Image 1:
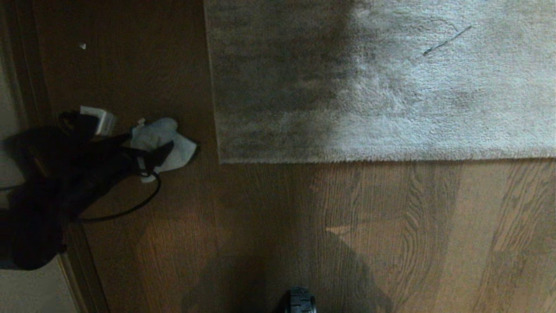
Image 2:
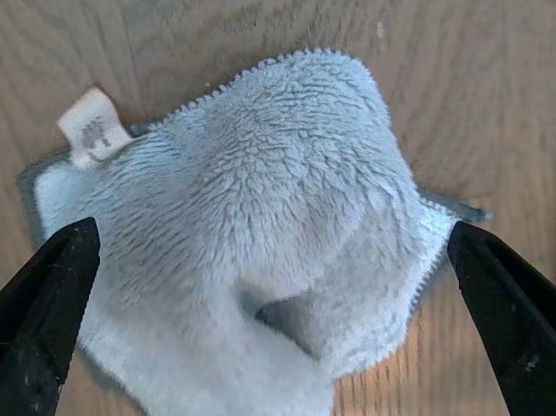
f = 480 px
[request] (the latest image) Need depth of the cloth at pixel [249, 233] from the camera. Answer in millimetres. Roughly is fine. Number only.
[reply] 137
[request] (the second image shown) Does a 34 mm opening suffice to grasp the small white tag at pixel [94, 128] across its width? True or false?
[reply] true
